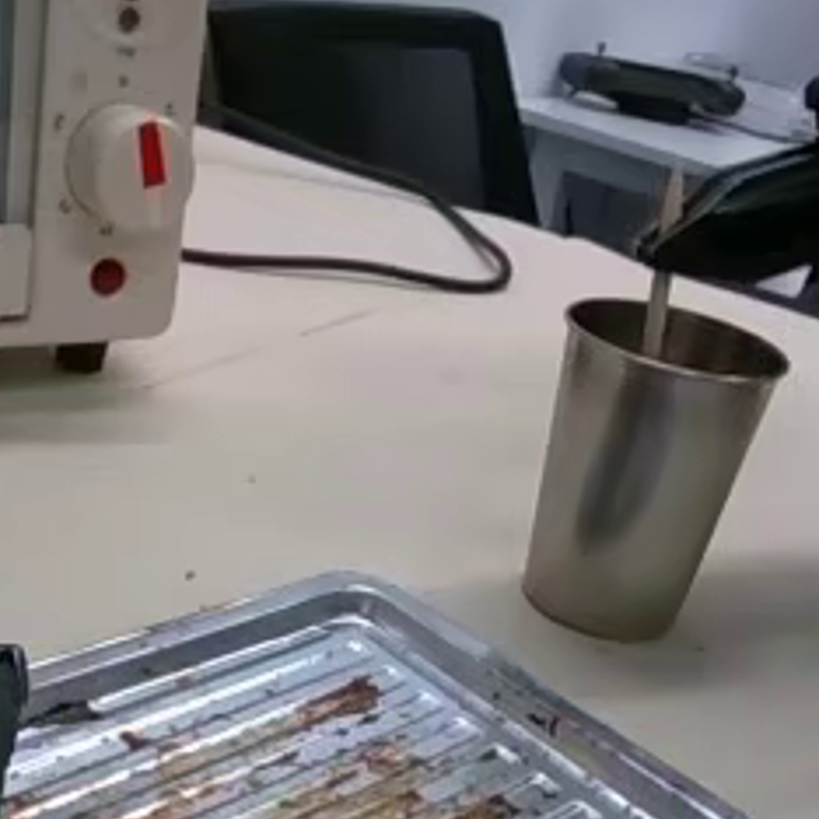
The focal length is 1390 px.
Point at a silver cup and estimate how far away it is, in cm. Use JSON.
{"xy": [649, 435], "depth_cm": 36.7}
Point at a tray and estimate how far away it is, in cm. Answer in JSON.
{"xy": [299, 813], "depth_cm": 28.7}
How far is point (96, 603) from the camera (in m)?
0.353
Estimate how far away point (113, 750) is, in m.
0.293
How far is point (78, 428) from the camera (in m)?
0.450
